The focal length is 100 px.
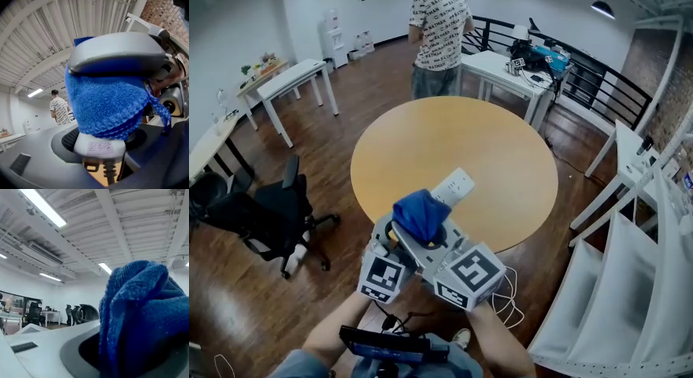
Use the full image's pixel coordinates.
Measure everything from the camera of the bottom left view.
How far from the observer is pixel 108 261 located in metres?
3.886

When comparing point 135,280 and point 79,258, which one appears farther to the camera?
point 79,258

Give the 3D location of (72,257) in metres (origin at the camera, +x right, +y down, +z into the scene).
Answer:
(-0.753, -0.853, 3.242)

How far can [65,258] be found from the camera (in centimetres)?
389.2

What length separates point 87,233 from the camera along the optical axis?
7.949 feet

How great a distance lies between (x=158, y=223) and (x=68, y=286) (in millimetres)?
4991

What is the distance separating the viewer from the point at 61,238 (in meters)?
2.654

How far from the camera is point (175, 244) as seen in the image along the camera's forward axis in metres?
1.838

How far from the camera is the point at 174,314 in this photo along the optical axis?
0.052 m

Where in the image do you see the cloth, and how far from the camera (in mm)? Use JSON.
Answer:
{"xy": [147, 310], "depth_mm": 64}

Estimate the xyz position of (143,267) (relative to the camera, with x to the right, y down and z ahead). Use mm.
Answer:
(44, -14, 78)

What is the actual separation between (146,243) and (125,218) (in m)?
1.127

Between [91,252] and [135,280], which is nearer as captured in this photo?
[135,280]

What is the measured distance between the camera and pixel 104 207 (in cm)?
136.8

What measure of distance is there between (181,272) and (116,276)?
446.7 cm

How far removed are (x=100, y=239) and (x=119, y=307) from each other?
2826mm

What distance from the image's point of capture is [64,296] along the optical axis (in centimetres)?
537.8

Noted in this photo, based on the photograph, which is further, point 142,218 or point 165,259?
point 165,259
